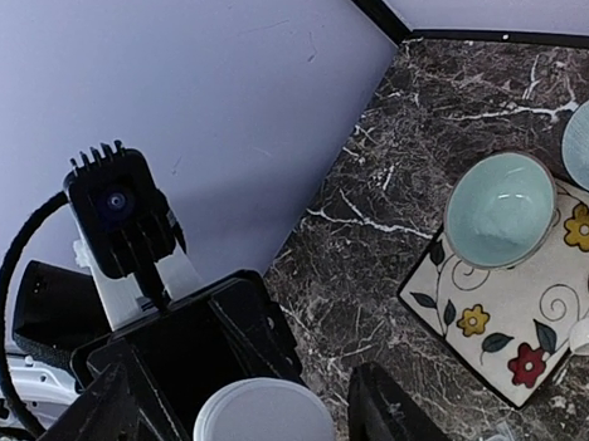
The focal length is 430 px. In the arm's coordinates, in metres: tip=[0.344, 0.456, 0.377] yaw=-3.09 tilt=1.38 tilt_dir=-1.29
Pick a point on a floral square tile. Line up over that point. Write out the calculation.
Floral square tile: at (506, 322)
Where the gripper would land: (559, 430)
Error right in the picture ~ -0.016 m
Error up in the picture ~ 0.121 m
Picture right, in the arm's axes = (cos(yaw), sin(yaw)) = (cos(-3.09), sin(-3.09)) = (-0.999, -0.052)
Picture up, in the arm's axes = (-sin(yaw), cos(yaw)) = (0.052, -0.999)
Move = error right * picture right + error up * picture up = -0.016 * (-0.999, -0.052) + 0.121 * (0.052, -0.999) = (0.022, -0.120) m
Target = tip + move = (0.344, 0.456) + (0.022, -0.120) = (0.366, 0.336) m
Length of the move = sqrt(0.022**2 + (-0.120)**2) = 0.122 m
Lined up to begin with (within 0.02 m)? 0.122 >= 0.02, so no
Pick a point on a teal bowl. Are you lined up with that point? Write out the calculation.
Teal bowl: at (500, 209)
Where the gripper would land: (559, 430)
Error right in the picture ~ 0.029 m (measured in the arm's xy plane; from this camera angle, the point appears left of the landing spot)
Error up in the picture ~ 0.220 m
Picture right, in the arm's axes = (cos(yaw), sin(yaw)) = (cos(-3.09), sin(-3.09)) = (-0.999, -0.052)
Picture up, in the arm's axes = (-sin(yaw), cos(yaw)) = (0.052, -0.999)
Move = error right * picture right + error up * picture up = 0.029 * (-0.999, -0.052) + 0.220 * (0.052, -0.999) = (-0.018, -0.221) m
Target = tip + move = (0.344, 0.456) + (-0.018, -0.221) = (0.326, 0.235) m
Length of the move = sqrt((-0.018)**2 + (-0.221)**2) = 0.222 m
Lined up (within 0.02 m)? 0.222 >= 0.02, so no
